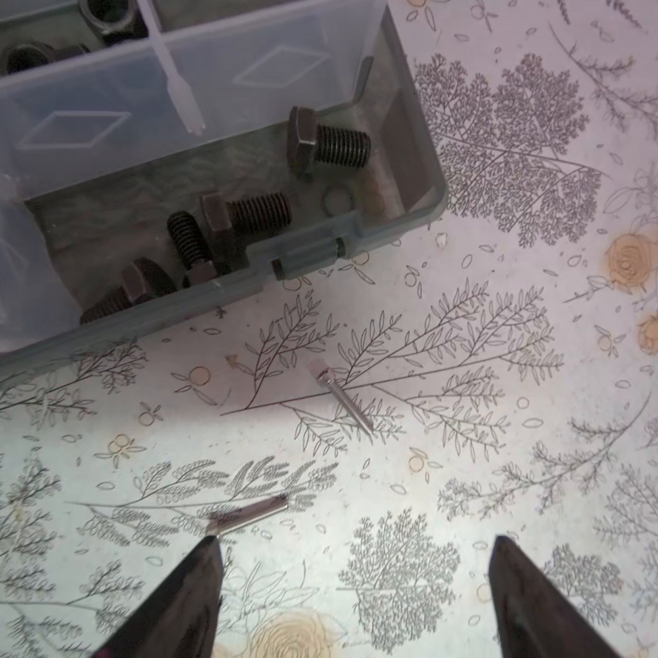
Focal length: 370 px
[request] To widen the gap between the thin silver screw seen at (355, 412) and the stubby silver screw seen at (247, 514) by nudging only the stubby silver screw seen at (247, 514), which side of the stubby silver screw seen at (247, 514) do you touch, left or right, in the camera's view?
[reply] Right
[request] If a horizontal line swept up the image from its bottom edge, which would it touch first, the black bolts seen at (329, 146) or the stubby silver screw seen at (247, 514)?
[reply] The stubby silver screw
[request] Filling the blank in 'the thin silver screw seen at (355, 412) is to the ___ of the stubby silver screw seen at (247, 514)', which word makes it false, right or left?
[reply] Left
